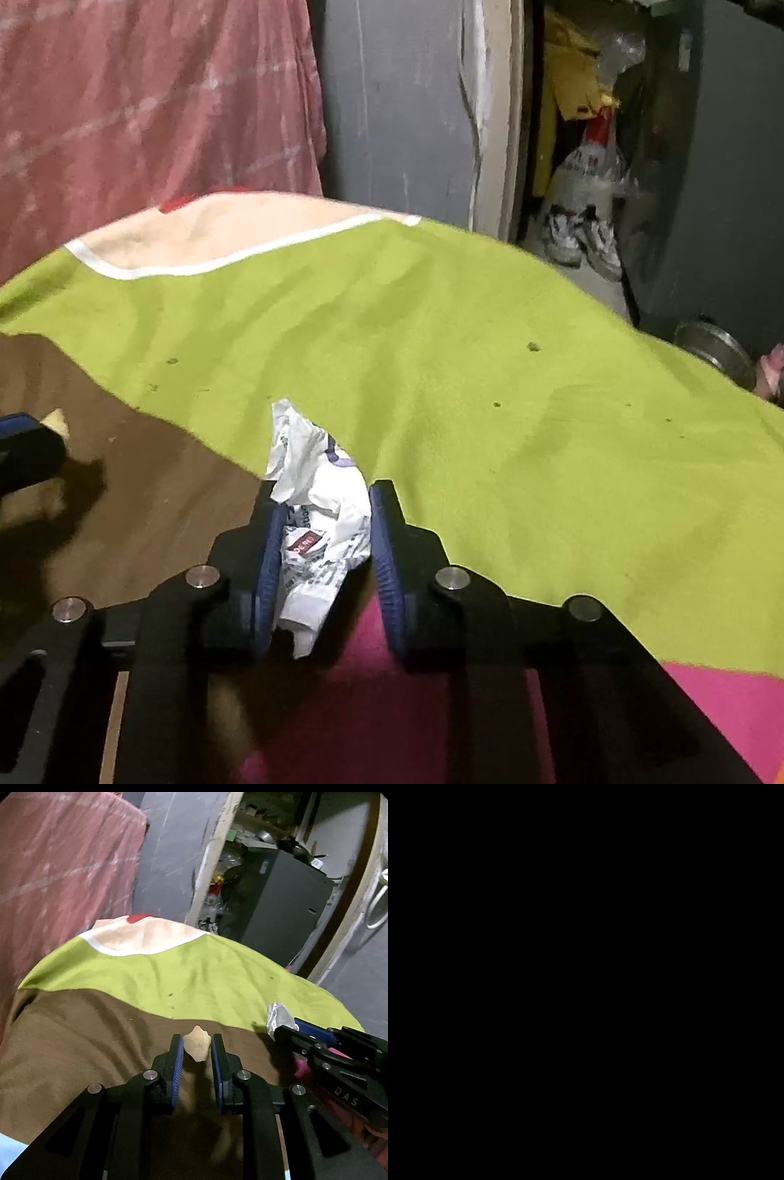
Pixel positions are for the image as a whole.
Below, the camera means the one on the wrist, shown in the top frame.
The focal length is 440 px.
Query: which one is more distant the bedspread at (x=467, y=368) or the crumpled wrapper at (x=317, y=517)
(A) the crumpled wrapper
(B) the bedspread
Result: B
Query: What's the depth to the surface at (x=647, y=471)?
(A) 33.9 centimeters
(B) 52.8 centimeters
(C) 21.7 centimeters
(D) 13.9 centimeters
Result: D
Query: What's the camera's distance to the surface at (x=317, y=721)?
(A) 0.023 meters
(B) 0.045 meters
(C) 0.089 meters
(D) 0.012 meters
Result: C
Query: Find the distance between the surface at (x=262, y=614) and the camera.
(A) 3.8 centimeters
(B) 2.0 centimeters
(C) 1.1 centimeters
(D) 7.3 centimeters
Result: D
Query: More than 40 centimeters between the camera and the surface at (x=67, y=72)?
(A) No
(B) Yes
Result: A
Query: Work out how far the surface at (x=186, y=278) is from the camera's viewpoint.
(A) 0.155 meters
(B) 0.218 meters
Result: B
